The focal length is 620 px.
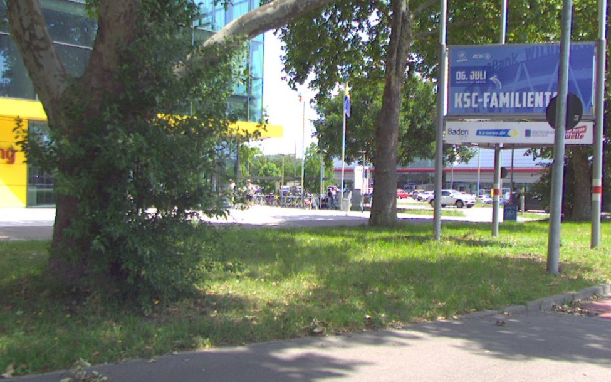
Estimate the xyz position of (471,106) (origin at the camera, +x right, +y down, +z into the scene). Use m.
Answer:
(3.64, -1.81, 14.16)

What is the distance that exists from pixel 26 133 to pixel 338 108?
4633 centimetres

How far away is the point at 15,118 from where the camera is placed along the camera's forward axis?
5.84 metres

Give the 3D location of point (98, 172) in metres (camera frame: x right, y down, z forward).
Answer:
(-1.93, -0.17, 5.62)

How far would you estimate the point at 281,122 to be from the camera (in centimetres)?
3859

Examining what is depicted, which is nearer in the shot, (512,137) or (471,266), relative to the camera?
(471,266)

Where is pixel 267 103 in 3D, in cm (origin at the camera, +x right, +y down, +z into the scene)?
(-448, -967, 7096)

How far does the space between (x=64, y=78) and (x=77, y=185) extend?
1.84m

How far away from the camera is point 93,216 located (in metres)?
5.49

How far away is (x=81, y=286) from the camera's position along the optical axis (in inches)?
236

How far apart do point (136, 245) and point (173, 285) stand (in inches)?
30.8

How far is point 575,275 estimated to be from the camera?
33.7 feet

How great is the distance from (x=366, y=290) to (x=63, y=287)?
3.55m

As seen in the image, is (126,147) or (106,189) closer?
(126,147)

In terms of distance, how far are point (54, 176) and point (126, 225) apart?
721 mm

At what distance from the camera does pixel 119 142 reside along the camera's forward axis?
5594mm

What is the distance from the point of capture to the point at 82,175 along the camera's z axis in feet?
18.3

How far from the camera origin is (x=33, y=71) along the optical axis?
6.58 meters

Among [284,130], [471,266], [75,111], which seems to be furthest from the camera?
[284,130]

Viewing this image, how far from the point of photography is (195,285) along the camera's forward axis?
6694mm

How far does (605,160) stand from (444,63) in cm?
1892

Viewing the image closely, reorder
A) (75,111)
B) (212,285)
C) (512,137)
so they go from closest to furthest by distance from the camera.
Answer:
(75,111) → (212,285) → (512,137)

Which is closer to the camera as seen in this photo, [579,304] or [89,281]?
[89,281]
